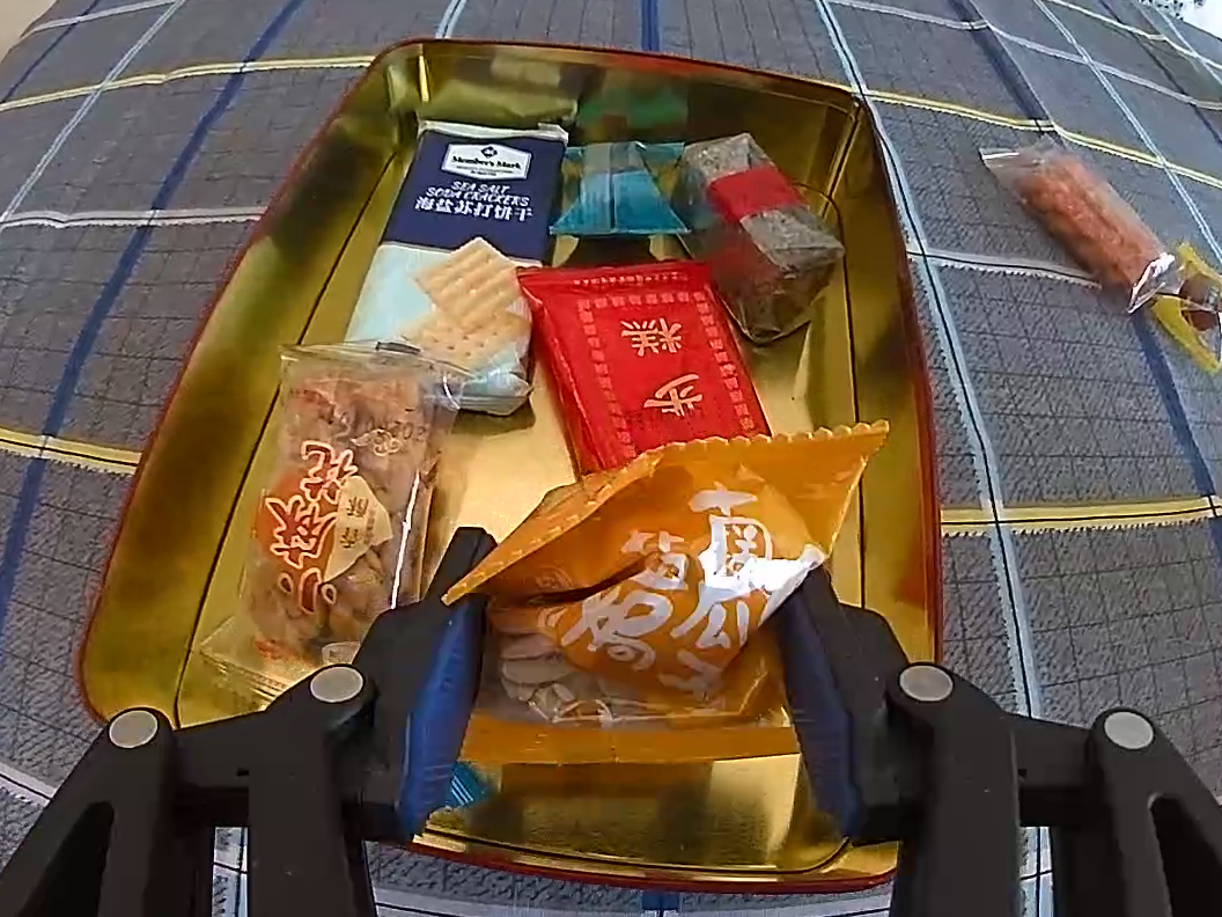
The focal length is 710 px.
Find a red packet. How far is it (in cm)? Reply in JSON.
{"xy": [645, 354], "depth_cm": 19.8}
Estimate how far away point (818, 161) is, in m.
0.25
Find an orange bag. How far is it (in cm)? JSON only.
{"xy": [671, 576], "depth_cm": 8.8}
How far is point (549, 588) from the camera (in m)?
0.09
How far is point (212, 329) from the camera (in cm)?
15.7
